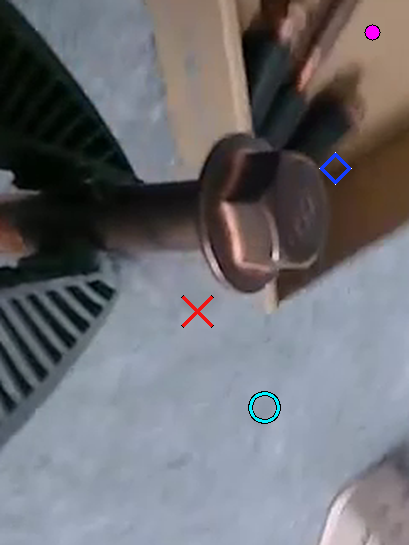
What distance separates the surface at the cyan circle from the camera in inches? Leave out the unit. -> 18.4
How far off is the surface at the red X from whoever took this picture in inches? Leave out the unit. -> 14.7
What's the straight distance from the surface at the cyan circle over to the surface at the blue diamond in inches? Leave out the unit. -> 6.9
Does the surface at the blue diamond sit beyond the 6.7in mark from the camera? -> yes
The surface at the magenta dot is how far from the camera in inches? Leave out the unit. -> 13.1
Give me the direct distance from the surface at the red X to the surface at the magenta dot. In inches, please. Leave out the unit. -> 6.0
